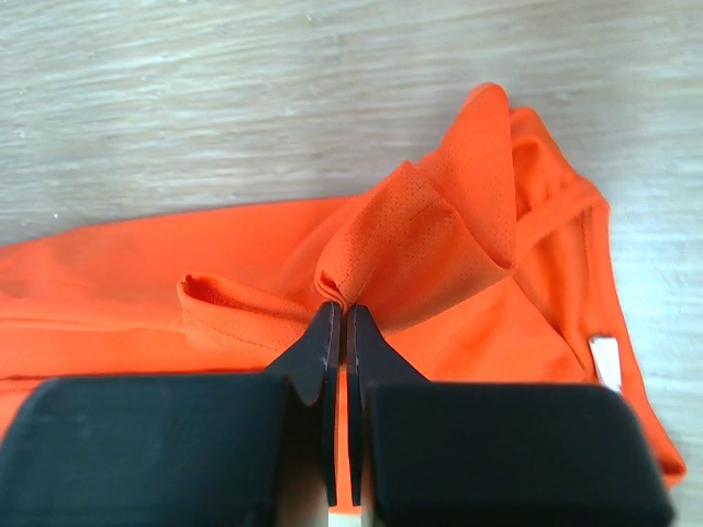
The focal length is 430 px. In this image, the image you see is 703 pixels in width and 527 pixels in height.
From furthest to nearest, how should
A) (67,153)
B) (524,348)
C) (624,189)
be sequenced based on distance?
1. (67,153)
2. (524,348)
3. (624,189)

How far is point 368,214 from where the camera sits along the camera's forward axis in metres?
0.14

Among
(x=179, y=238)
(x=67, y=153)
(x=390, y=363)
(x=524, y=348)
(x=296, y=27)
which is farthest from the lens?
(x=67, y=153)

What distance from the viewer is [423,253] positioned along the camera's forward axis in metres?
0.14

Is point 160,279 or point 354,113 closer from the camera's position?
point 354,113

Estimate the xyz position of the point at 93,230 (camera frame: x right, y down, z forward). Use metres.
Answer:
(-0.202, -0.026, 0.333)

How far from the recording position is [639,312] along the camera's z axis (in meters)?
0.23

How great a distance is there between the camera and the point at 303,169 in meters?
0.27

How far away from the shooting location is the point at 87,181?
0.33 metres

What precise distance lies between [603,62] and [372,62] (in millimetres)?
121

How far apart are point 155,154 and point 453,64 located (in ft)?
0.70

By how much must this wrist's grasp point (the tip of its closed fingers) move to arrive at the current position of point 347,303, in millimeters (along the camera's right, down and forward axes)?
(1, -5, -10)

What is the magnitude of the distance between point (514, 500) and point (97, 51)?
38.6cm

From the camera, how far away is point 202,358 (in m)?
0.30

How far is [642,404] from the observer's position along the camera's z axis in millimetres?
229

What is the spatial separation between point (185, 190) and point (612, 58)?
271mm

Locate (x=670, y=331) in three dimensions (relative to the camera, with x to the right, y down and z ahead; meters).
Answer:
(0.166, 0.036, 0.222)

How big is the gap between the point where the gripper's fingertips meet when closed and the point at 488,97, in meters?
0.13

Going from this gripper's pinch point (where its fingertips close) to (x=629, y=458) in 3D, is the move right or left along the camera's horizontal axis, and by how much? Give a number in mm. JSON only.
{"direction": "right", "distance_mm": 23}

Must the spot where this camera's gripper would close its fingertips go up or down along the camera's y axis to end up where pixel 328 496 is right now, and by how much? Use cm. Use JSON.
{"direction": "down", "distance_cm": 2.5}

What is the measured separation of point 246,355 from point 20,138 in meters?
0.27

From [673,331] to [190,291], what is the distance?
25.8 cm

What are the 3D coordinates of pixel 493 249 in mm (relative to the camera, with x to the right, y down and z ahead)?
(56, -5, 171)

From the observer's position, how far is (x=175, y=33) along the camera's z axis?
0.948 feet

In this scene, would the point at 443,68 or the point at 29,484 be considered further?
the point at 443,68

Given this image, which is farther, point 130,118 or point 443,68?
point 130,118

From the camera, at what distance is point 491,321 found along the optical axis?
24.2cm
